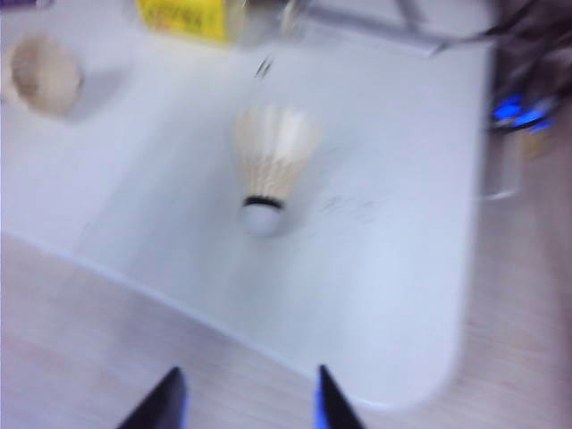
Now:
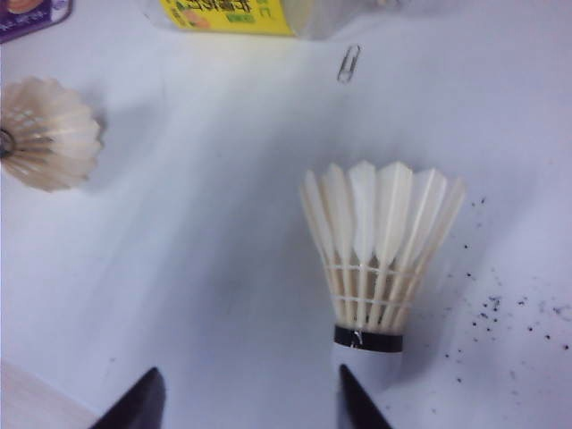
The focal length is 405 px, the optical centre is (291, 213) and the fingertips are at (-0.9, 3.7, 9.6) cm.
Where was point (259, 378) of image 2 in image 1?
[196, 232]
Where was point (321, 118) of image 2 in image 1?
[242, 97]
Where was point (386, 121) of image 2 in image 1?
[283, 103]
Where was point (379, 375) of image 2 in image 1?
[273, 221]
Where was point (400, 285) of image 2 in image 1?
[285, 173]
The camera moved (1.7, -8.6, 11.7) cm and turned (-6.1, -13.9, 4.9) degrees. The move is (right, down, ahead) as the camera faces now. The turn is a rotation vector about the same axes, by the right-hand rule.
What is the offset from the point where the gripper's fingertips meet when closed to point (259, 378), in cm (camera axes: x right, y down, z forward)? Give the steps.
Match in image 1: (196, 232)
Lens distortion: small
With the camera's turn undone = (196, 232) rotated by (6.1, 13.9, -4.9) degrees = (296, 192)
Disparity in y = 192 − 378 = -186 px
Pixels from centre = 192 − 213 = -21 px
Depth = (focal length × move down − pixels from centre × move ahead) ÷ disparity = (405 × (-8.6) − (-21) × 11.7) ÷ (-186) = (-3483 − (-245.7)) ÷ (-186) = -3237.3 ÷ (-186) = 17.4 cm
Right of the camera = (x − centre x) × depth ÷ focal length = (259 − 291) × 17.4 ÷ 405 = -1.4 cm
Down from the camera = (y − centre y) × depth ÷ focal length = (378 − 213) × 17.4 ÷ 405 = 7.1 cm
From the fingertips = (right, down, depth) − fingertips = (-1.4, 7.1, 17.4) − (-0.9, 3.7, 9.6) = (-0.5, 3.4, 7.8) cm
Is that point where the fingertips would close? no
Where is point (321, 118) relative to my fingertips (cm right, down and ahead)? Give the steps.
Match in image 1: (242, 97)
Lens distortion: small
With the camera's turn undone = (242, 97) rotated by (6.1, 13.9, -4.9) degrees = (329, 50)
Disparity in y = 50 − 118 = -68 px
Pixels from centre = 50 − 213 = -163 px
Depth = (focal length × move down − pixels from centre × move ahead) ÷ disparity = (405 × (-8.6) − (-163) × 11.7) ÷ (-68) = (-3483 − (-1907.1)) ÷ (-68) = -1575.9 ÷ (-68) = 23.2 cm
Right of the camera = (x − centre x) × depth ÷ focal length = (321 − 291) × 23.2 ÷ 405 = 1.7 cm
Down from the camera = (y − centre y) × depth ÷ focal length = (118 − 213) × 23.2 ÷ 405 = -5.4 cm
From the fingertips = (right, down, depth) − fingertips = (1.7, -5.4, 23.2) − (-0.9, 3.7, 9.6) = (2.6, -9.1, 13.6) cm
Is that point where the fingertips would close? no
